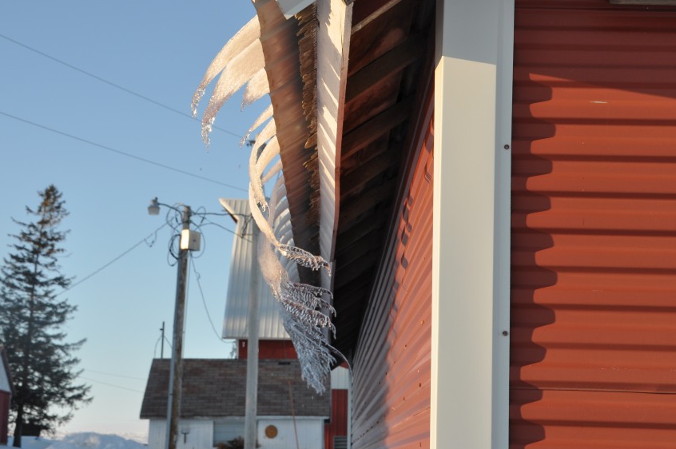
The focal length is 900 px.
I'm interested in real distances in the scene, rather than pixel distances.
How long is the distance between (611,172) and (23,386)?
172 feet

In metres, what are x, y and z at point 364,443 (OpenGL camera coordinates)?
(0.24, -1.99, -8.14)

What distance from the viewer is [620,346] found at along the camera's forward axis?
9.92 feet

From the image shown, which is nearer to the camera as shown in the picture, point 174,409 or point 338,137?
point 338,137

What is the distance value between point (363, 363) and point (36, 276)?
5164 centimetres

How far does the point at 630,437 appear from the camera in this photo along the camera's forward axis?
2.96 m

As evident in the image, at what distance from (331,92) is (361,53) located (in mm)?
501

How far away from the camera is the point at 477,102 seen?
3.13m

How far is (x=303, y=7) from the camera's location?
271 centimetres

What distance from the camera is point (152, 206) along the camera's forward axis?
75.5ft

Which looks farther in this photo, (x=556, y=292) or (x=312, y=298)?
(x=312, y=298)

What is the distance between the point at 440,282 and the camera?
3.01 meters

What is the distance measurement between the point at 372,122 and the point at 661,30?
4.91 feet

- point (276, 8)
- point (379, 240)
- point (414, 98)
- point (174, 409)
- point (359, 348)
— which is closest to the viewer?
point (276, 8)

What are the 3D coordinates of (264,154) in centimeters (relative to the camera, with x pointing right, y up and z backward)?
(-33, 31, -404)

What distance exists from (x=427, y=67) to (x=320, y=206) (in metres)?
1.33

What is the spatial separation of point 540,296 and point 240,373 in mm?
28249

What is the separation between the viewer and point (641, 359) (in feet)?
9.86

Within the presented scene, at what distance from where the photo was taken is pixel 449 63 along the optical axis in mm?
3166

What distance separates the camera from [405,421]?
415cm

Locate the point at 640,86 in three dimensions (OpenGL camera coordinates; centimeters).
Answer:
(109, 50, -323)

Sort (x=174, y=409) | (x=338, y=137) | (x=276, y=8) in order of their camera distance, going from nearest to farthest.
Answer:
1. (x=276, y=8)
2. (x=338, y=137)
3. (x=174, y=409)

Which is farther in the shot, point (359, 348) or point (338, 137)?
point (359, 348)
